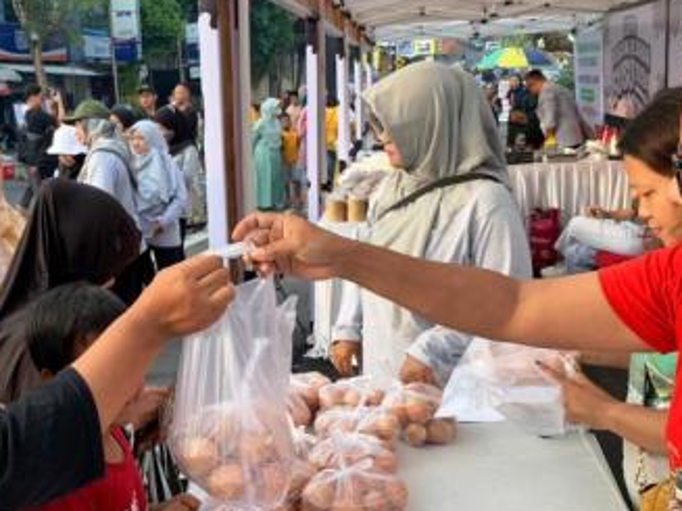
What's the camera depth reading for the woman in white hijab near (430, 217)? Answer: 2.20 meters.
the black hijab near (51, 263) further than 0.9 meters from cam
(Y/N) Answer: Y.
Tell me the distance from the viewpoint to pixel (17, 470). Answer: 1.19 meters.
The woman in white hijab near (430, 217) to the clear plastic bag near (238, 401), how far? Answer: 0.90 meters.
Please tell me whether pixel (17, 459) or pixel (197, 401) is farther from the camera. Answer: Pixel (197, 401).
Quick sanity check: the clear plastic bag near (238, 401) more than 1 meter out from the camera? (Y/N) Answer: Y.
